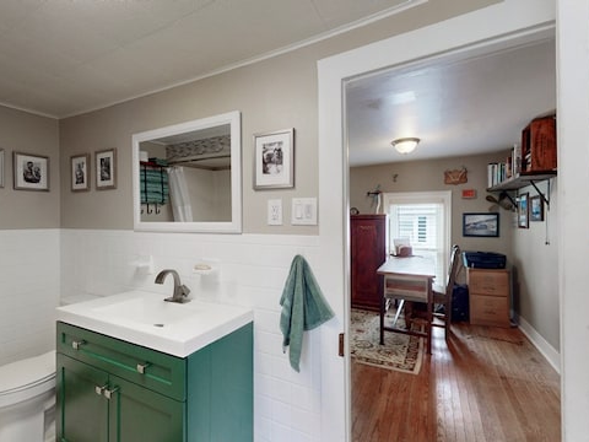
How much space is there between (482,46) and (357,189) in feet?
13.4

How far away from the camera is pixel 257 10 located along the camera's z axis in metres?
1.19

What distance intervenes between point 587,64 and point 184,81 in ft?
5.79

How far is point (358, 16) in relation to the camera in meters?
1.27

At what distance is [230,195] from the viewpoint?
5.33 ft

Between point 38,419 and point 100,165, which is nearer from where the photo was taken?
point 38,419

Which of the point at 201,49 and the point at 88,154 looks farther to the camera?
the point at 88,154

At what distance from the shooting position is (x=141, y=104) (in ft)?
6.23

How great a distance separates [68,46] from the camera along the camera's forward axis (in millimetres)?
1344

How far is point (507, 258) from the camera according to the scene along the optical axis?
431 centimetres

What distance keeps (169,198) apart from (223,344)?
3.45ft

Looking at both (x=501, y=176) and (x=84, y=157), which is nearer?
(x=84, y=157)

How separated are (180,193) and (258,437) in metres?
1.49

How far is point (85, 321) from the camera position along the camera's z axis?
4.52 feet

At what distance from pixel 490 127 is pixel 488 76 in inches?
51.6

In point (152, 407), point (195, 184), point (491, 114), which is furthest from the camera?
point (491, 114)

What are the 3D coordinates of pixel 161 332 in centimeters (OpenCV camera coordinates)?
(-58, 48, 120)

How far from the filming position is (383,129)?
3066 millimetres

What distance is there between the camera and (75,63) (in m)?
1.50

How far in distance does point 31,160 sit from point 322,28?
2.37 meters

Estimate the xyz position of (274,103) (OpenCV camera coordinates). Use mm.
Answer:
(-115, -607, 1491)

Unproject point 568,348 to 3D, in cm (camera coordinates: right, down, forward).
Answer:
(61, 29, 70)

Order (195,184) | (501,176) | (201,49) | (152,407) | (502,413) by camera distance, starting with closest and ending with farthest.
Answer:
(152,407), (201,49), (195,184), (502,413), (501,176)
